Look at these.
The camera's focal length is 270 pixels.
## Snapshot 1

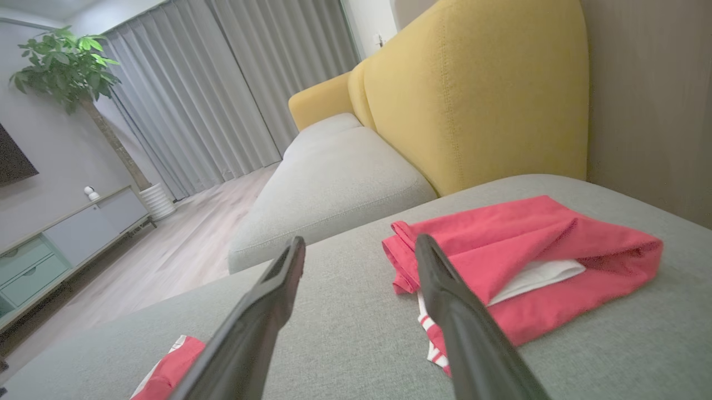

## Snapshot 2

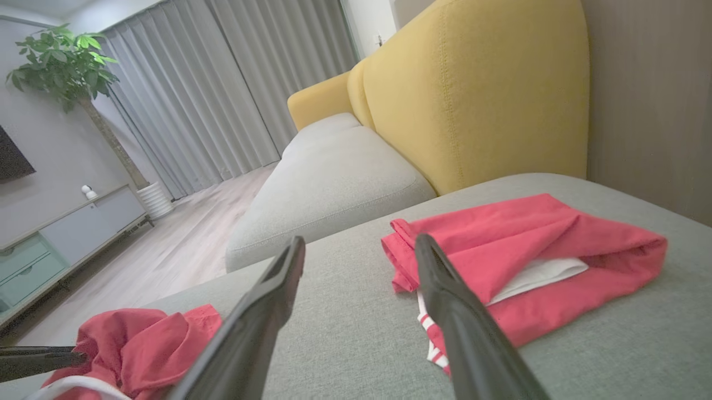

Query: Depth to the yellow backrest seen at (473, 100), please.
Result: about 0.50 m
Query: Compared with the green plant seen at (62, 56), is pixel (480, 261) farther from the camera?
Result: no
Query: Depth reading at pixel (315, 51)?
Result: about 3.33 m
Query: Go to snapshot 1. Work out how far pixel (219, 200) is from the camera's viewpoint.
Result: about 2.93 m
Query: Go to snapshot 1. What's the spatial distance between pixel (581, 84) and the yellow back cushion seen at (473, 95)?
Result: about 0.21 m
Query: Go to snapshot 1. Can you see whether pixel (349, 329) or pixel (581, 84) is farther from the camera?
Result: pixel (581, 84)
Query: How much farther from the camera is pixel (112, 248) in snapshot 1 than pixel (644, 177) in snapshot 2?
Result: 2.26 m
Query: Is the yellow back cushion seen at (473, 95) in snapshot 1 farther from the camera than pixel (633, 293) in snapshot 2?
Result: yes
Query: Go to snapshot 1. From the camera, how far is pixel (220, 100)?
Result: about 3.44 m
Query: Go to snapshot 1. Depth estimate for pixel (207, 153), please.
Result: about 3.70 m
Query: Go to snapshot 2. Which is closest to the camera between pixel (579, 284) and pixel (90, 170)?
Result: pixel (579, 284)
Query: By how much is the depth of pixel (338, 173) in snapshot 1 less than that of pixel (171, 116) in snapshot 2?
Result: 2.62 m
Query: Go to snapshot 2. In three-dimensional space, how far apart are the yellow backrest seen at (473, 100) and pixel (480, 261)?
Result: about 0.38 m
